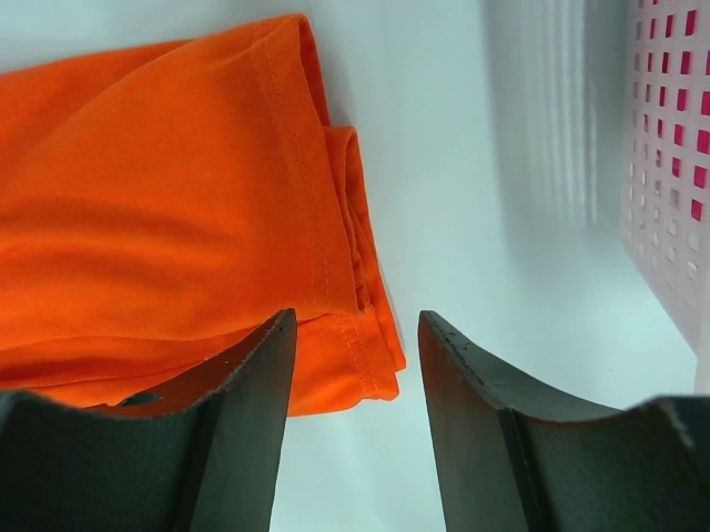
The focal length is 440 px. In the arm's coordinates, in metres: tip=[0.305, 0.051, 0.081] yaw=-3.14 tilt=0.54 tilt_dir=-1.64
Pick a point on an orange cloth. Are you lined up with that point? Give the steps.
Orange cloth: pixel (183, 200)
Going straight down, the gripper lands at: (354, 287)
Error right in the picture ≈ -0.070 m
Error up in the picture ≈ 0.033 m
Picture right, in the arm's axes = (cos(yaw), sin(yaw)) = (cos(-3.14), sin(-3.14)) = (-1.000, -0.002)
Picture up, in the arm's axes = (-sin(yaw), cos(yaw)) = (0.002, -1.000)
Move = error right × picture right + error up × picture up = -0.070 × (-1.000, -0.002) + 0.033 × (0.002, -1.000) = (0.070, -0.033) m
New position = tip + move = (0.305, 0.051) + (0.070, -0.033) = (0.375, 0.018) m
Length of the move = √(0.070² + (-0.033)²) = 0.077 m
Lined up (within 0.02 m)? 0.077 ≥ 0.02, so no
